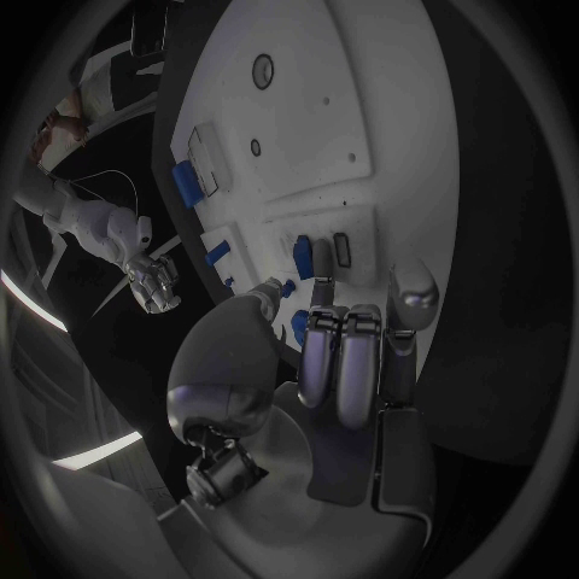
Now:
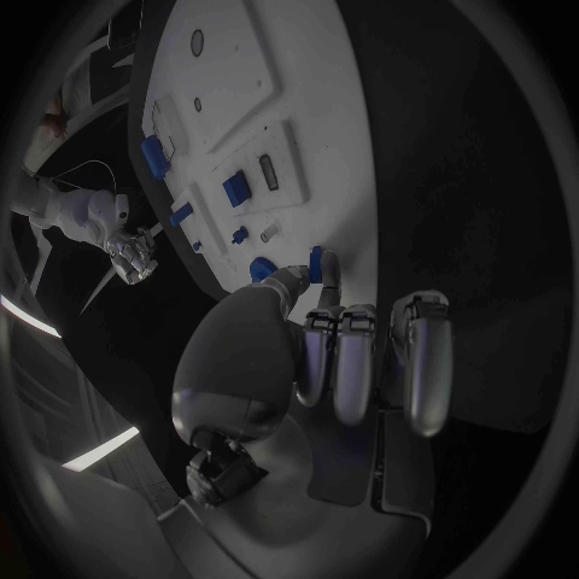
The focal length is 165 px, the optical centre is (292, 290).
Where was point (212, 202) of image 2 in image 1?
[255, 247]
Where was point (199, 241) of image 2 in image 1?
[232, 277]
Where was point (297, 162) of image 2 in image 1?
[377, 249]
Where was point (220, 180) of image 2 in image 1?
[274, 235]
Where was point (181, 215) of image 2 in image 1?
[217, 254]
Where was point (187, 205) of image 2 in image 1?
[224, 244]
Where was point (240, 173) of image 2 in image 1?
[305, 238]
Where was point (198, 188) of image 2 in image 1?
[238, 229]
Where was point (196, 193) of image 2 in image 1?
[235, 233]
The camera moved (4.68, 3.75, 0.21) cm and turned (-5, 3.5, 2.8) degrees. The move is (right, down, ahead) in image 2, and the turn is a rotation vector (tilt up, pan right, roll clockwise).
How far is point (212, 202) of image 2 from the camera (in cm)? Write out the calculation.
In image 1: (255, 247)
Lens distortion: too large to triangulate
Estimated depth ≈ 20.2 cm
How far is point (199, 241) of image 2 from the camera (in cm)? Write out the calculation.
In image 1: (232, 277)
Lens distortion: too large to triangulate
Estimated depth ≈ 28.4 cm
